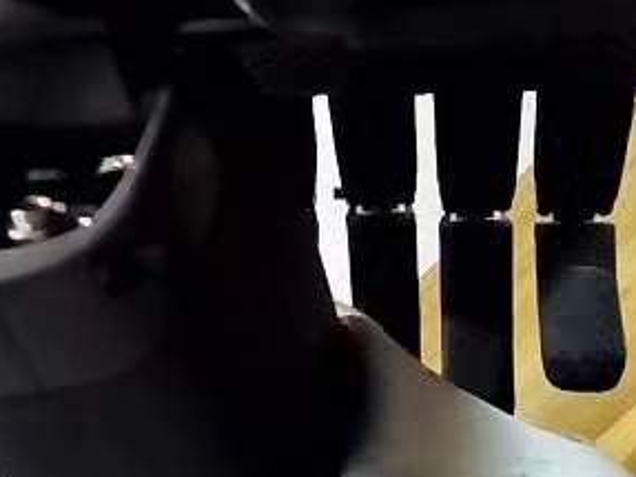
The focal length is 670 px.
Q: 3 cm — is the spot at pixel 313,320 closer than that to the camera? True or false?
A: false
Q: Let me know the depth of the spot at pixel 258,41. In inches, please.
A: 2.4 in
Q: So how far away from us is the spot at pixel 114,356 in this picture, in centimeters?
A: 5.5 cm
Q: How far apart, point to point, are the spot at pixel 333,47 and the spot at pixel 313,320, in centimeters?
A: 2.7 cm
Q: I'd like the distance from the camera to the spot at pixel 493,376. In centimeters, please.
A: 13.1 cm
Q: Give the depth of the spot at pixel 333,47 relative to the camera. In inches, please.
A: 2.5 in
